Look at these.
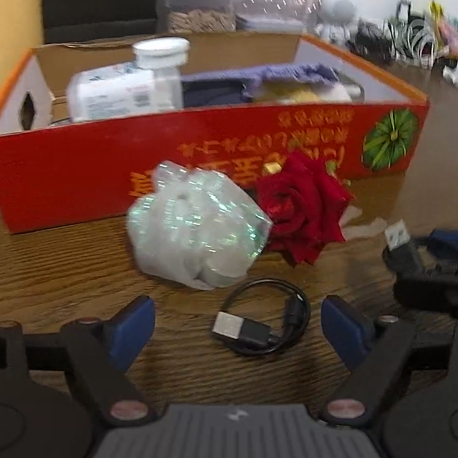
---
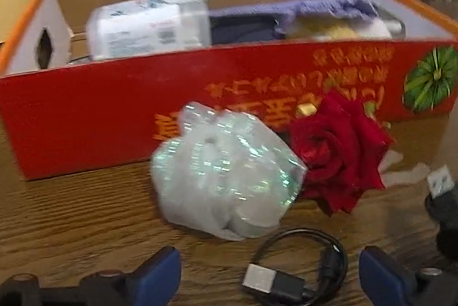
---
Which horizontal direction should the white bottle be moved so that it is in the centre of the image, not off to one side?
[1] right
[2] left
1
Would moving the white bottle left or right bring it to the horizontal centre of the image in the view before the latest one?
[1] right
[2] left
1
